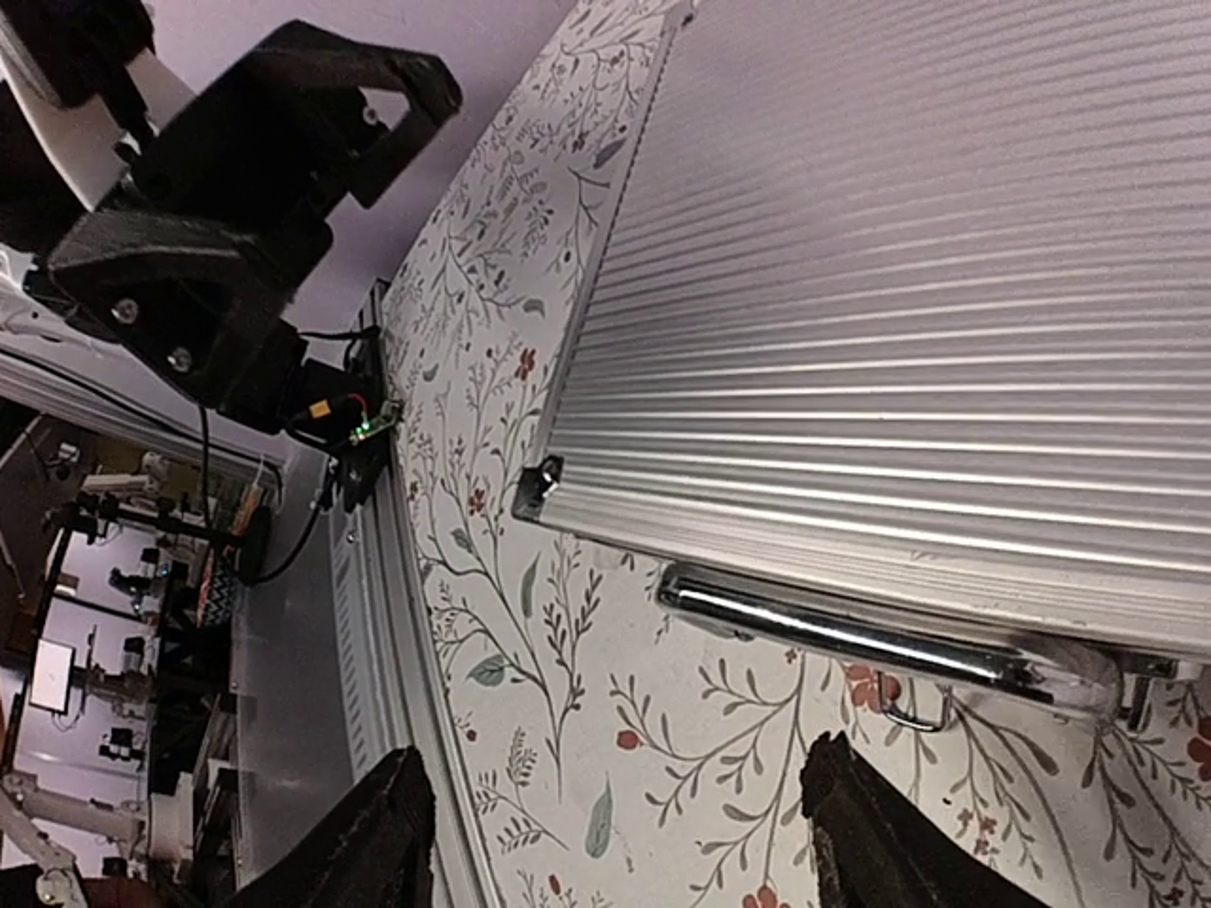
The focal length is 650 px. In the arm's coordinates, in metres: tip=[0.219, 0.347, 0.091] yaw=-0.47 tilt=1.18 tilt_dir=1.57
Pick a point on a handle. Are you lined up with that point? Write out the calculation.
Handle: pixel (1056, 672)
Where the gripper would land if it went straight down: (713, 777)
Offset right in the picture ≈ 0.062 m
Offset up in the picture ≈ 0.007 m
Picture right, in the arm's axes = (cos(yaw), sin(yaw)) = (cos(-0.47), sin(-0.47)) = (0.892, -0.453)
Picture up, in the arm's axes = (-sin(yaw), cos(yaw)) = (0.453, 0.892)
Move = offset right * picture right + offset up * picture up = 0.062 * (0.892, -0.453) + 0.007 * (0.453, 0.892) = (0.058, -0.022) m
New position = tip + move = (0.219, 0.347) + (0.058, -0.022) = (0.277, 0.325) m
Length of the move = sqrt(0.058^2 + (-0.022)^2) = 0.062 m
Lined up (within 0.02 m)? 0.062 >= 0.02, so no
